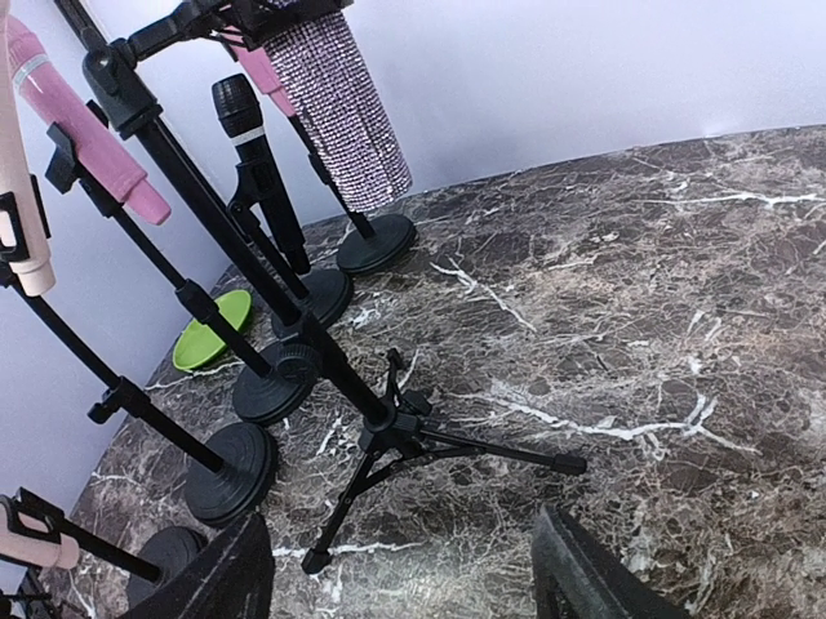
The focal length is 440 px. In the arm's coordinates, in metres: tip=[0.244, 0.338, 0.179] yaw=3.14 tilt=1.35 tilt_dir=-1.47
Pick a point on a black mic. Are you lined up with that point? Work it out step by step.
Black mic: at (236, 102)
Going straight down, the gripper lands: below the image
Error right in the image ≈ -0.140 m
Error up in the image ≈ 0.386 m
Image right, in the arm's axes = (cos(yaw), sin(yaw)) = (cos(3.14), sin(3.14)) = (-1.000, 0.002)
Image up, in the arm's axes = (-sin(yaw), cos(yaw)) = (-0.002, -1.000)
Move = error right * image right + error up * image up = -0.140 * (-1.000, 0.002) + 0.386 * (-0.002, -1.000) = (0.139, -0.386) m
New position = tip + move = (0.244, 0.338) + (0.139, -0.386) = (0.383, -0.048) m
Distance to move = sqrt(0.139^2 + (-0.386)^2) = 0.410 m
Lined up (within 0.02 m)? 0.410 >= 0.02, so no
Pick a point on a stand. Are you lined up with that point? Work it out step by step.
Stand: at (230, 477)
Going straight down, the gripper lands: below the image
Error right in the image ≈ -0.239 m
Error up in the image ≈ 0.138 m
Image right, in the arm's axes = (cos(yaw), sin(yaw)) = (cos(3.14), sin(3.14)) = (-1.000, 0.002)
Image up, in the arm's axes = (-sin(yaw), cos(yaw)) = (-0.002, -1.000)
Move = error right * image right + error up * image up = -0.239 * (-1.000, 0.002) + 0.138 * (-0.002, -1.000) = (0.239, -0.138) m
New position = tip + move = (0.244, 0.338) + (0.239, -0.138) = (0.483, 0.200) m
Distance to move = sqrt(0.239^2 + (-0.138)^2) = 0.276 m
Lined up (within 0.02 m)? 0.276 >= 0.02, so no
